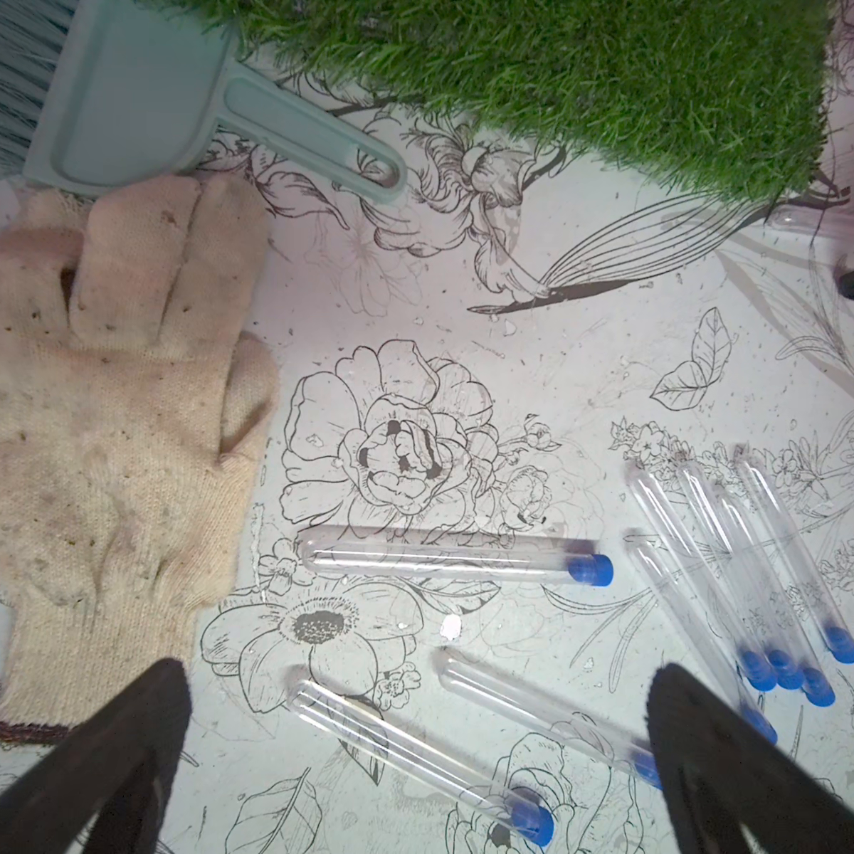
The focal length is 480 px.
What's the camera's distance to the beige work glove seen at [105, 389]? Reply in plain English.
About 18.0 centimetres from the camera.
How far apart sideways are the gripper tips and the beige work glove, and in what direction? Reply in plain English.
Should be 11.9 centimetres to the left.
how far ahead along the gripper direction is the teal brush
Reply in plain English.
14.7 centimetres forward.
Operator question: is the teal brush on the right of the gripper? True or false?
false
Report the beige work glove's offset above or below the gripper's aim line in the gripper's frame. Reply in plain English.
1.6 centimetres up.
To get the teal brush straight ahead of the gripper, up or down in its camera view? Reply in plain English.
Head up to aim at the teal brush.
